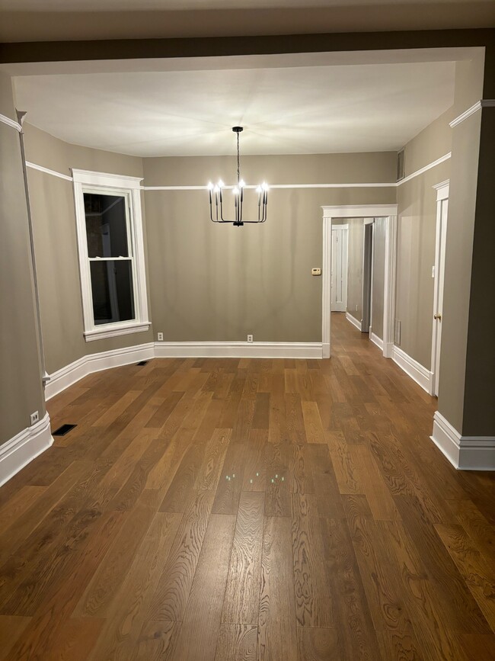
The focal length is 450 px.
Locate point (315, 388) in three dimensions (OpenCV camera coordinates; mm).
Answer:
(776, 659, 5090)

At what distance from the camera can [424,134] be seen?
16.0ft

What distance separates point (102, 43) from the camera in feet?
9.18

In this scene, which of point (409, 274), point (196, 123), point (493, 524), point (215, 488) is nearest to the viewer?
point (493, 524)

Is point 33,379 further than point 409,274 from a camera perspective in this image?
No

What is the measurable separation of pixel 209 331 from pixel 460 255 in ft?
13.4

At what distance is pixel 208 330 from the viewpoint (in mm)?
6578

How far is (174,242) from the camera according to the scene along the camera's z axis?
639 cm

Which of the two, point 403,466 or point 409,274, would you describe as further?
point 409,274

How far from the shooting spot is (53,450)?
11.7ft

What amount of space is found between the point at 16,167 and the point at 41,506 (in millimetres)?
2307

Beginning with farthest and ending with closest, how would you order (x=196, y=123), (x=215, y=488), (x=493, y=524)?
(x=196, y=123) → (x=215, y=488) → (x=493, y=524)

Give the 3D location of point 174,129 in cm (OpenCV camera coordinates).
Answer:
(-78, -213, 476)

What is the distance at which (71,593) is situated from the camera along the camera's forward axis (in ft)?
6.73

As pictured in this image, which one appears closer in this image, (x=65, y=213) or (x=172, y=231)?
(x=65, y=213)

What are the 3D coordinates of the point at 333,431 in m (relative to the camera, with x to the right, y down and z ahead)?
(0.74, 0.87, 3.85)

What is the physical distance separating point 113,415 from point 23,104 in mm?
2904

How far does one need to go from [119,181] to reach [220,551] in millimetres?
5051

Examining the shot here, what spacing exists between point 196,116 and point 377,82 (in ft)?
5.62

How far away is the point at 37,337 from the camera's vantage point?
138 inches

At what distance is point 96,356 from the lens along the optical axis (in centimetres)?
592

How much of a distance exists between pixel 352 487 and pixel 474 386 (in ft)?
3.54

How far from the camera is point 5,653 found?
5.72ft
